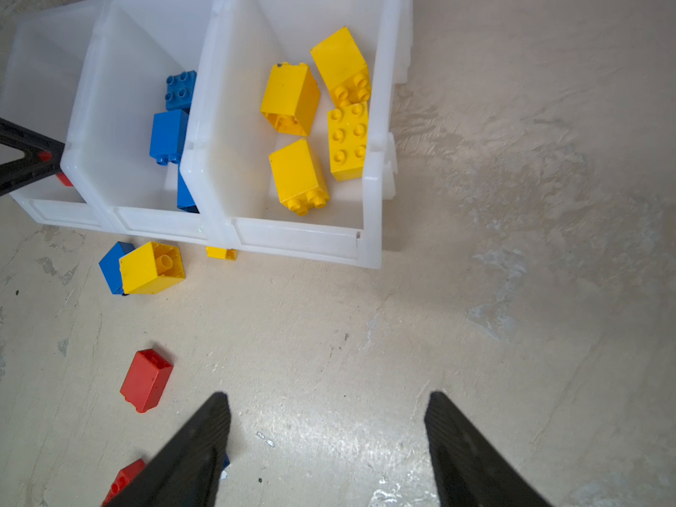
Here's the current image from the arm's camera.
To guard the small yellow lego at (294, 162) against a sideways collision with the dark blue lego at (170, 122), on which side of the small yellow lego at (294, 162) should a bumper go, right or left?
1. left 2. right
1.
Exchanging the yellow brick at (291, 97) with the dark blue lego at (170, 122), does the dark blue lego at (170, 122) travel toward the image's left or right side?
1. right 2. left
1.
